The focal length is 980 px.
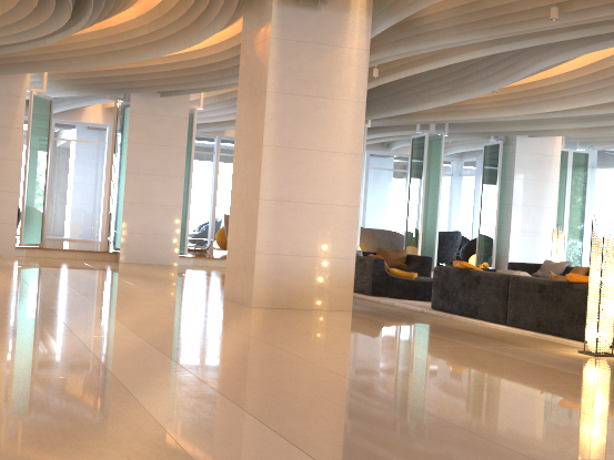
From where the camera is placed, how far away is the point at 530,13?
11571 mm

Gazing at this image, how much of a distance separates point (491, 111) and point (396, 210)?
36.2ft

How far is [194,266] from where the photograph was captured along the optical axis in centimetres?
2087

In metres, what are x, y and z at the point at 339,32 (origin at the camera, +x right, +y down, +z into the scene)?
(0.38, -2.34, 11.61)

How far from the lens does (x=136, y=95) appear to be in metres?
20.4

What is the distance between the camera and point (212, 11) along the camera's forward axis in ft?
42.0

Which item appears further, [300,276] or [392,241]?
[392,241]

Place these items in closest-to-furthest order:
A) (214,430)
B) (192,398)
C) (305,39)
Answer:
(214,430) → (192,398) → (305,39)

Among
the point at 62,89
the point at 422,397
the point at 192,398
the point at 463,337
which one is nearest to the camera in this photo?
the point at 192,398

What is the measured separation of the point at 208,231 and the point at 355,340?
67.5 feet

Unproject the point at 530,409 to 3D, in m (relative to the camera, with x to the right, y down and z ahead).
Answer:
(1.26, 1.02, 5.62)

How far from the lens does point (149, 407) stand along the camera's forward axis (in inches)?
192

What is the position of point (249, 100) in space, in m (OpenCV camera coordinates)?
(-0.71, -1.58, 11.98)

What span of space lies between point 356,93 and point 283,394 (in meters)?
6.70

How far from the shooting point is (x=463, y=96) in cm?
1806

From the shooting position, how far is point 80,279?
14.1 metres

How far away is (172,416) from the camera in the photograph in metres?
4.69

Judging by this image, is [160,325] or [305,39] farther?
[305,39]

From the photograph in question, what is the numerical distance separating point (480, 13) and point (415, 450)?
876 cm

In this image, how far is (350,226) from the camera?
461 inches

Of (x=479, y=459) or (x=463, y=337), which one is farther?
(x=463, y=337)

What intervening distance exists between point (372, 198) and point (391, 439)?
26208 millimetres

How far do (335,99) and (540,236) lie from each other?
13342 millimetres
